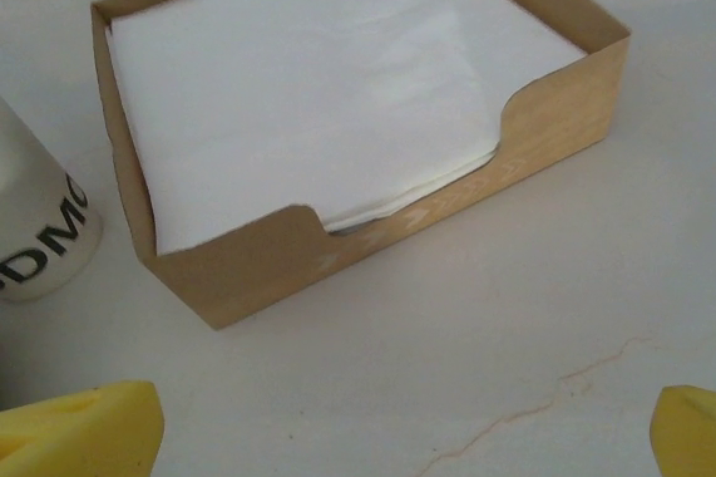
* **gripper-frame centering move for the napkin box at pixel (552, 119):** Right 6.2 cm, then up 2.1 cm.
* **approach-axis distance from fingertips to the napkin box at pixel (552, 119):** 13.9 cm.
